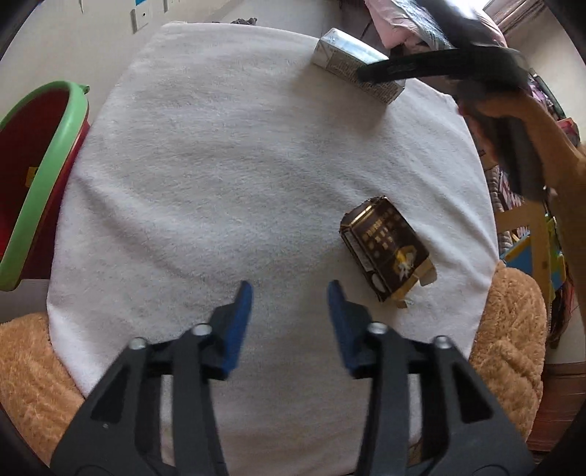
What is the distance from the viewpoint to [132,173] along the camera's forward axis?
0.140 meters

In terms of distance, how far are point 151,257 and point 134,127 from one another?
117 millimetres

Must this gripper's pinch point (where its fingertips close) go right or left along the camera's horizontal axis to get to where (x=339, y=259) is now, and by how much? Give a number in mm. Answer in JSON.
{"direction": "right", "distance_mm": 36}

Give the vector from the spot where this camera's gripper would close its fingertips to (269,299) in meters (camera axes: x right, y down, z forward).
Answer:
(-0.015, 0.012, 0.018)

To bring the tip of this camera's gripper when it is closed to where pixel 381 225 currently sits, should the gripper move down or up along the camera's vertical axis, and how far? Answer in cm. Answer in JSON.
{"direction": "up", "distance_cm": 3.8}

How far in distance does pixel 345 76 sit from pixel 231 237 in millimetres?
224

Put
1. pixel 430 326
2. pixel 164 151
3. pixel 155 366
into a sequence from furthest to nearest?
pixel 430 326
pixel 164 151
pixel 155 366

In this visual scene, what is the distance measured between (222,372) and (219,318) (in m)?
0.026

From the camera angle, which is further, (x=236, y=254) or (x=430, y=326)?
(x=430, y=326)

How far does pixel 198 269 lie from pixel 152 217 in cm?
5.1

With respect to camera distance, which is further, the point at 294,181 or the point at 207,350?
the point at 294,181

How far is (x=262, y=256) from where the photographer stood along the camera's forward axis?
0.503 ft

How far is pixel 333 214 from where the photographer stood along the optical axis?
0.175m

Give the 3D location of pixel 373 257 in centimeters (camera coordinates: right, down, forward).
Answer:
(5.0, 1.7, 13.3)

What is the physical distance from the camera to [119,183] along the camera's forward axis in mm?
135

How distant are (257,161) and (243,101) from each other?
66 millimetres

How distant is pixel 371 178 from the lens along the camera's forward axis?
0.194 meters

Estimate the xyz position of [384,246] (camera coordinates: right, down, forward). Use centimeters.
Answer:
(5.8, 1.0, 13.4)

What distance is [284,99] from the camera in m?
0.190

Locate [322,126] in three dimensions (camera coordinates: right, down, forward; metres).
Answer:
(0.028, -0.097, 0.194)

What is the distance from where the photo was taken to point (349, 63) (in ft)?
0.641

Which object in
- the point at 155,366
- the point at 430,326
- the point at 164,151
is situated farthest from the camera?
the point at 430,326

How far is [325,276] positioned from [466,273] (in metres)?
0.193

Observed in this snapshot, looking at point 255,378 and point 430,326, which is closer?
point 255,378

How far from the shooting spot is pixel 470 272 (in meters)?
0.211

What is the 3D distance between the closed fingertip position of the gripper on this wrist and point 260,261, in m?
0.033

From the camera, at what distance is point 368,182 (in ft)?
0.632
